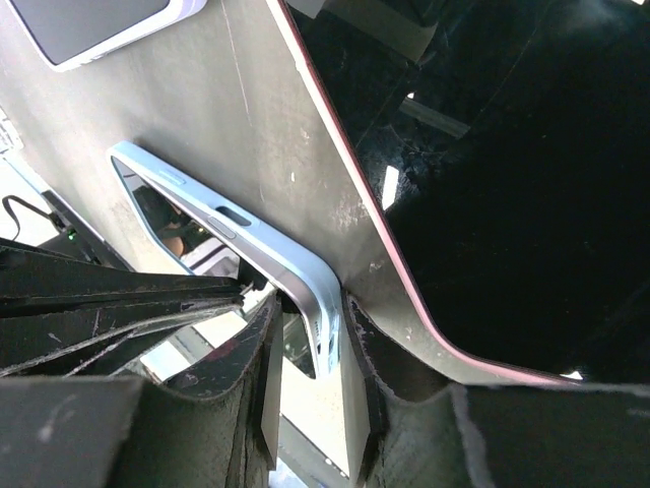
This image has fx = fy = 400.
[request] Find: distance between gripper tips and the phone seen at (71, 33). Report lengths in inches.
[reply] 5.6 inches
